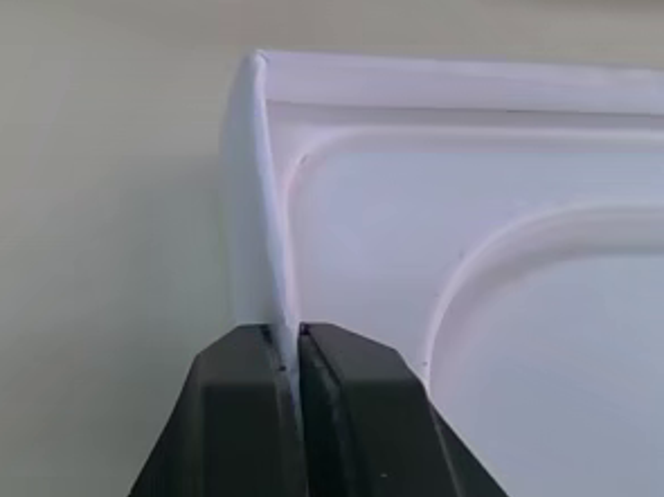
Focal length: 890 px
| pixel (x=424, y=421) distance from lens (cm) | 7.2 |
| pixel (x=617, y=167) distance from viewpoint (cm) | 12.9 |
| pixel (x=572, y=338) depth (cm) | 12.1 |
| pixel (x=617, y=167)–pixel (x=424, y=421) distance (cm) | 6.9 |
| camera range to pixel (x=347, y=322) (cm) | 10.9 |
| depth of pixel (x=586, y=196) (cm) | 12.5 |
